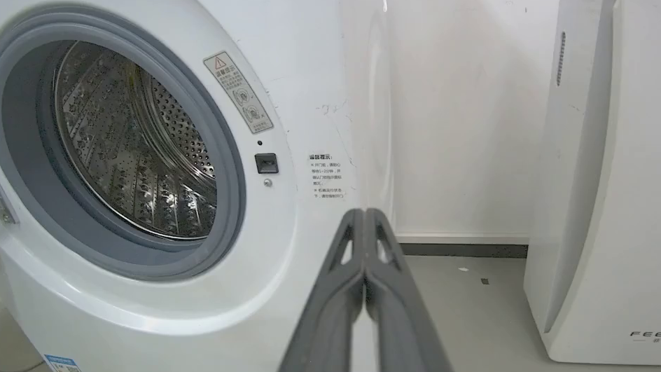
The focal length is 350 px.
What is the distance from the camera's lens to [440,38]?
2.368 feet

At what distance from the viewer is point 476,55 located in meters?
0.72

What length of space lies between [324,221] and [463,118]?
0.55m

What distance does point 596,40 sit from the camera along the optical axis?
1.317 feet

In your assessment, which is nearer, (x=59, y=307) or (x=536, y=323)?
(x=59, y=307)

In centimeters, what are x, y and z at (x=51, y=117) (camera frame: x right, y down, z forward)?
(-39.7, -9.8, 51.5)

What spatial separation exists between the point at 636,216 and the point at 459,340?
408mm

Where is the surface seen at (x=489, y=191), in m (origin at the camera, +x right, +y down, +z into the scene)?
(0.397, 0.013, 0.827)

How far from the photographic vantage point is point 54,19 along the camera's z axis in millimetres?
360

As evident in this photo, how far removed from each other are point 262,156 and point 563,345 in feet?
2.04

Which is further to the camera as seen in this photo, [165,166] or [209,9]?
[165,166]

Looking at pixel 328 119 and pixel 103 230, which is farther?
pixel 103 230

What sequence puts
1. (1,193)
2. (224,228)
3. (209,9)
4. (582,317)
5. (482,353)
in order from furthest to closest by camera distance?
(482,353), (582,317), (1,193), (224,228), (209,9)

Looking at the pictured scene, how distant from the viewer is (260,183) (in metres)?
0.39

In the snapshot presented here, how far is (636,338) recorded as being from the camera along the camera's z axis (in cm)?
52.5

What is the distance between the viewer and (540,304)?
631mm

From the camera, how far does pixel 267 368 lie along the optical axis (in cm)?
49.1

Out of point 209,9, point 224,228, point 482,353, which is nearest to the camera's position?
point 209,9

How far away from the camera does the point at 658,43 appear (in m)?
0.36

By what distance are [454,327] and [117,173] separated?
2.365 ft

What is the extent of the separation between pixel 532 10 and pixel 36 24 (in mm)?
784

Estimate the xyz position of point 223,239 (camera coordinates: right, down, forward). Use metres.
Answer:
(-0.128, 0.065, 0.426)

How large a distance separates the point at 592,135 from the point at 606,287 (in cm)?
24.3
